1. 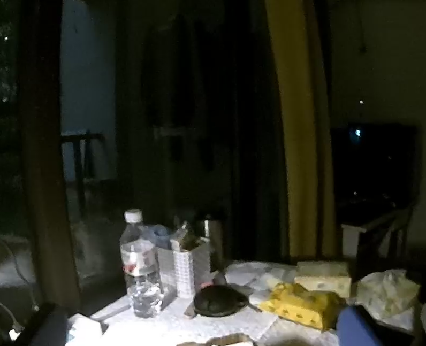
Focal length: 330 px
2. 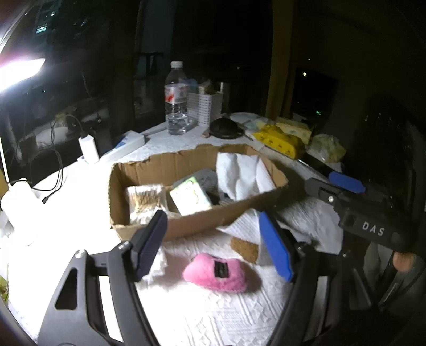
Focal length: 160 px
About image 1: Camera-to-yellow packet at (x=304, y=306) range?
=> 22.0 in.
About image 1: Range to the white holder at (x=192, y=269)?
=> 27.4 in.
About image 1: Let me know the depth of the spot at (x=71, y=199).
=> 25.5 in.
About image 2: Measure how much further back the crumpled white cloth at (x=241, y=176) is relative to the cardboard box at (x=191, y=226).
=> 3.7 in.
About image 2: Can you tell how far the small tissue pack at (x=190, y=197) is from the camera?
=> 8.9 in.
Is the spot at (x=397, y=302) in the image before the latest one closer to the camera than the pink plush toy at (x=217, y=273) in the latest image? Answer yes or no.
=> No.
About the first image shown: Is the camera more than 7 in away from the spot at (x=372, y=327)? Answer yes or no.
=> No.
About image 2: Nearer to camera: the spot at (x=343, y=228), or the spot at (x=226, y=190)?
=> The spot at (x=343, y=228).
